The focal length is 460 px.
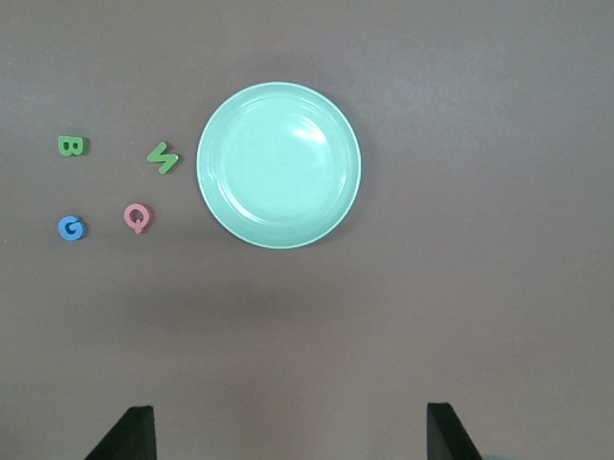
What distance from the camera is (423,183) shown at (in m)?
0.577

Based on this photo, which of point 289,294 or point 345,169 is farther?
point 289,294

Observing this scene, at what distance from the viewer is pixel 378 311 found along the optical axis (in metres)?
0.607

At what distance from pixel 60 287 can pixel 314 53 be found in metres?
0.455

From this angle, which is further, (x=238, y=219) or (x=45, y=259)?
(x=45, y=259)

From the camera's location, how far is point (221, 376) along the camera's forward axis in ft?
2.085

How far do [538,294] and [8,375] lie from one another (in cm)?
73.7

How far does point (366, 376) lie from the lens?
623 millimetres

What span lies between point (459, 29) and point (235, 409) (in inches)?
22.51

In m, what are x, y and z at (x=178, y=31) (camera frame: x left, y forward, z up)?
(0.154, 0.567, 0.239)

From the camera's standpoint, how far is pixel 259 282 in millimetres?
611

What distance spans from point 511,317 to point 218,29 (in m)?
0.520

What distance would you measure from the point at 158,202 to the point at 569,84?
0.528m

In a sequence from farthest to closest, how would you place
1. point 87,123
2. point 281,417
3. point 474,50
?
point 281,417
point 87,123
point 474,50

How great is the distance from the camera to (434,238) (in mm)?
587

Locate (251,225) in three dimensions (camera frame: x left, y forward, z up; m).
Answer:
(0.070, 0.588, 0.006)

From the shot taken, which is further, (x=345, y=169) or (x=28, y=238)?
(x=28, y=238)

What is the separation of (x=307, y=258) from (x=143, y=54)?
322mm

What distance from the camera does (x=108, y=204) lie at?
60.7 cm

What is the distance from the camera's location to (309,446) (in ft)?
2.113

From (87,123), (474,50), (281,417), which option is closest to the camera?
(474,50)

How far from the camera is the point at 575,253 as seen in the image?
0.579 m

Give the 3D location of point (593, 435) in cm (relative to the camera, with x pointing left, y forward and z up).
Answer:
(-39.8, 61.6, -28.6)
